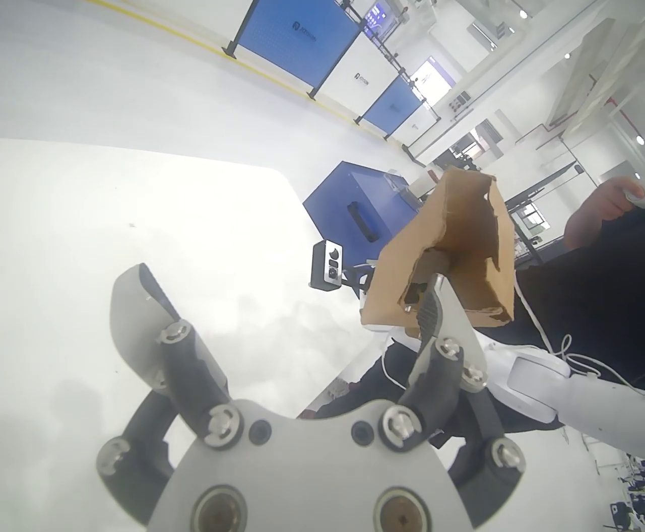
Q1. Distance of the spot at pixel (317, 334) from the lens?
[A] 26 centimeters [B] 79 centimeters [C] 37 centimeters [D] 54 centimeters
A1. D

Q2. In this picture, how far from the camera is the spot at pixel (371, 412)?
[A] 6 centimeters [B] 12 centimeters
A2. A

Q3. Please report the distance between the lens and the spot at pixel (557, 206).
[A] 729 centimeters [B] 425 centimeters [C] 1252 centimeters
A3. B

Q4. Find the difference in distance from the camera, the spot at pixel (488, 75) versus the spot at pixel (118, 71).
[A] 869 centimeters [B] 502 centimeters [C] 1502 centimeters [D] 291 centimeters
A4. D

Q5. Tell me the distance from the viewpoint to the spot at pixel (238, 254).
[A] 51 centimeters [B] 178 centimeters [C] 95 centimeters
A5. A

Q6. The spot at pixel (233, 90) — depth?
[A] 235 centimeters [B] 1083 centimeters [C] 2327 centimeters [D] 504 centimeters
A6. A

